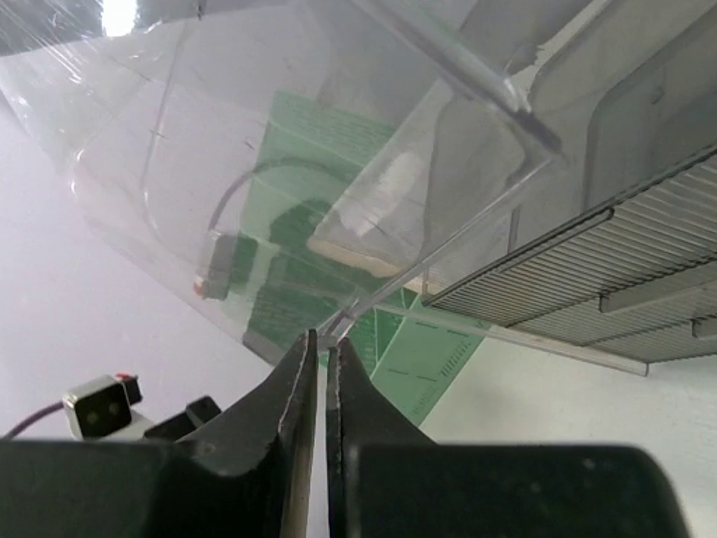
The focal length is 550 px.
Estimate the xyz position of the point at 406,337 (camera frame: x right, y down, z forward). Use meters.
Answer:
(0.050, 0.073, 0.582)

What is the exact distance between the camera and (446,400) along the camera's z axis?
62.5cm

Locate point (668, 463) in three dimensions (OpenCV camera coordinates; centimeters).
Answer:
(17.8, 11.1, 30.9)

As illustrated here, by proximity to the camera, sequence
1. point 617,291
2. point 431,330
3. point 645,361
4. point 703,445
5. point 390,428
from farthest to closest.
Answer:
point 431,330 → point 645,361 → point 703,445 → point 617,291 → point 390,428

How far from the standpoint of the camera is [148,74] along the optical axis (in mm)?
195

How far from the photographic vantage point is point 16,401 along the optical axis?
29.01 inches

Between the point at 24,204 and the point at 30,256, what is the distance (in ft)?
0.25

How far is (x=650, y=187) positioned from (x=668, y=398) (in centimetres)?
21.9

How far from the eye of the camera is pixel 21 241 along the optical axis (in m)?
0.79

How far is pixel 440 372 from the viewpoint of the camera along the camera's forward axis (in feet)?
2.03

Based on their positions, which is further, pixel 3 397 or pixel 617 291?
pixel 3 397

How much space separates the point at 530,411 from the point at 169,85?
0.38m

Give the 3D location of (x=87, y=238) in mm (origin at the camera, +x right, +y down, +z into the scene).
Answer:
(-418, -47, 835)

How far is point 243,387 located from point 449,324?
2.065 feet

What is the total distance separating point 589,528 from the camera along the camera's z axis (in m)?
0.03

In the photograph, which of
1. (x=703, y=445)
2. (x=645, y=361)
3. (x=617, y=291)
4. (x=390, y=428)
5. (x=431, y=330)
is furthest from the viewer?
(x=431, y=330)

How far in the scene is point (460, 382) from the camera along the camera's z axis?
1.973 feet

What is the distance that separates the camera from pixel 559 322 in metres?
0.29

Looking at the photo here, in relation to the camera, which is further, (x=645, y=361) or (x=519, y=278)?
(x=645, y=361)

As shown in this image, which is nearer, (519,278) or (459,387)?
(519,278)

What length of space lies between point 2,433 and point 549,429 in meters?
0.70

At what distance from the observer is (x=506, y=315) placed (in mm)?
295

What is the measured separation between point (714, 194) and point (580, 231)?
0.142 ft
